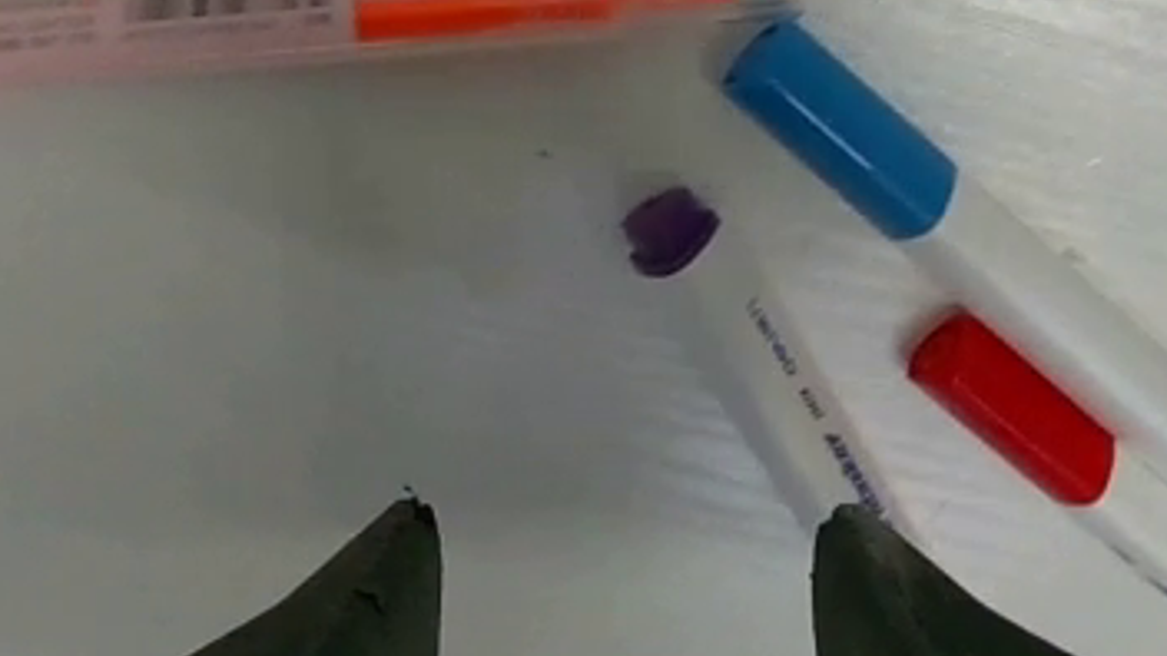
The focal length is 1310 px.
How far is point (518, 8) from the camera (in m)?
0.158
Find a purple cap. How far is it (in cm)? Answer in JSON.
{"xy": [674, 223], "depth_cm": 17.1}
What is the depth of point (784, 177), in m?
0.169
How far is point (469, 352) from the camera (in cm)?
18.0
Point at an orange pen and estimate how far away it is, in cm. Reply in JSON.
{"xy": [197, 21], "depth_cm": 15.9}
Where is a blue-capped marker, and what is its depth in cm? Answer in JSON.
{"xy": [800, 91], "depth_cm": 15.8}
